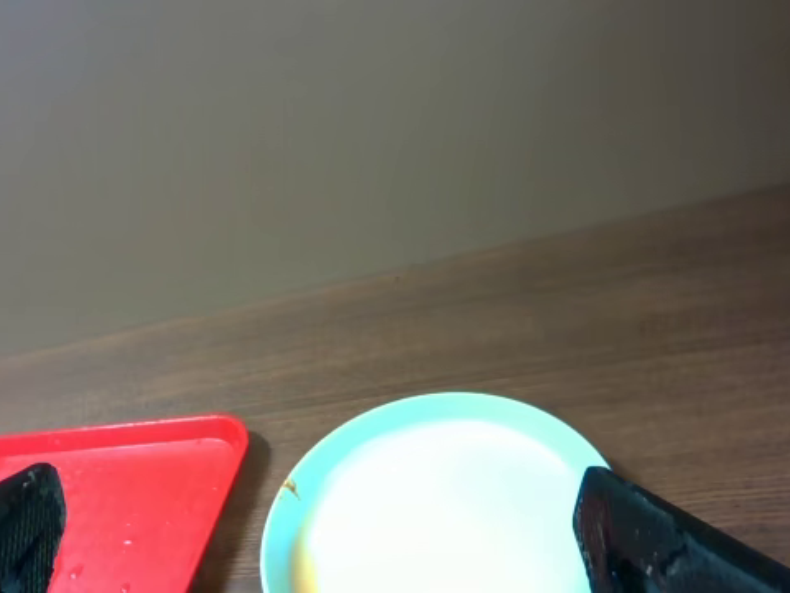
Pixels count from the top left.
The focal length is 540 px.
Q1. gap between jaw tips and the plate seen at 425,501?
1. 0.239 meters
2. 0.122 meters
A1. 1. 0.239 meters

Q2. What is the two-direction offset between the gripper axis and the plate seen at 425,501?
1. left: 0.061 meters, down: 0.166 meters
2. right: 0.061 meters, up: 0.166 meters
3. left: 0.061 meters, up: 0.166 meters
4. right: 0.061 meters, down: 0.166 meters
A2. 4. right: 0.061 meters, down: 0.166 meters

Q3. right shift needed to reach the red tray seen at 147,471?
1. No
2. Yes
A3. 1. No

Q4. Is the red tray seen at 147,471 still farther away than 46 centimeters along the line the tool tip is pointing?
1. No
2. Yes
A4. 1. No

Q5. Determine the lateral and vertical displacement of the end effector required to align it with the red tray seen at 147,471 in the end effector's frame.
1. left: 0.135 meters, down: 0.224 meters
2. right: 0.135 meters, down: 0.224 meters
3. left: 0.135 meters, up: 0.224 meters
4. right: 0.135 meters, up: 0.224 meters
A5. 1. left: 0.135 meters, down: 0.224 meters

